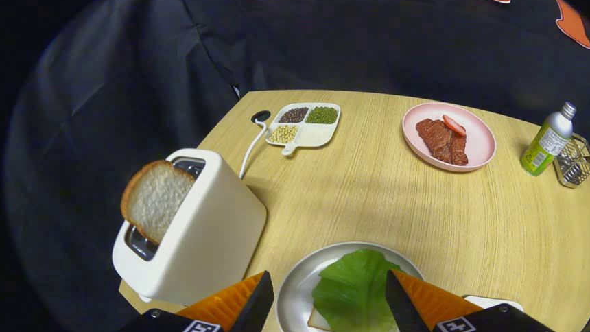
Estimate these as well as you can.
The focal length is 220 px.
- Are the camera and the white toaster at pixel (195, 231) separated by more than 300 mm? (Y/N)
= N
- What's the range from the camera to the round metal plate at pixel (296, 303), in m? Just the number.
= 0.250
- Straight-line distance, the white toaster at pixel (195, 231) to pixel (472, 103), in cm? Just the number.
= 71.6
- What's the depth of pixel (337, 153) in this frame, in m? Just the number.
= 0.437
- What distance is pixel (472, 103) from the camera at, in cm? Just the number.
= 47.2
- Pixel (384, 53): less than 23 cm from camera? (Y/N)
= N
